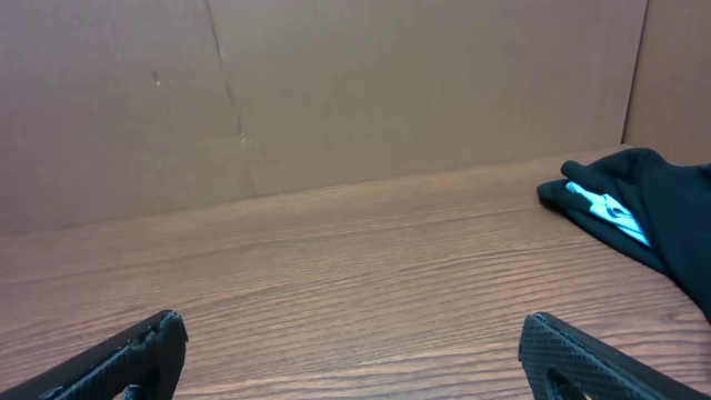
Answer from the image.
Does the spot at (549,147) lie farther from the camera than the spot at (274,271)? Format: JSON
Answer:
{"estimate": true}
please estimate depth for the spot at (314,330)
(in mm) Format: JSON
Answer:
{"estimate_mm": 337}
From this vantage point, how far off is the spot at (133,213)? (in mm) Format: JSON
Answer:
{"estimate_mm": 628}
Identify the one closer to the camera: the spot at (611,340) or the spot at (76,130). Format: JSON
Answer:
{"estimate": "spot at (611,340)"}
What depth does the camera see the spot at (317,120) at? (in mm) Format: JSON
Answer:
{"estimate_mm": 585}
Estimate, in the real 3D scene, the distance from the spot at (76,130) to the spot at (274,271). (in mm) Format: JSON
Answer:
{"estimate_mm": 409}
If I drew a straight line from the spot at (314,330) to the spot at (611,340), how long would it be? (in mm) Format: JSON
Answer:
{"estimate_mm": 249}
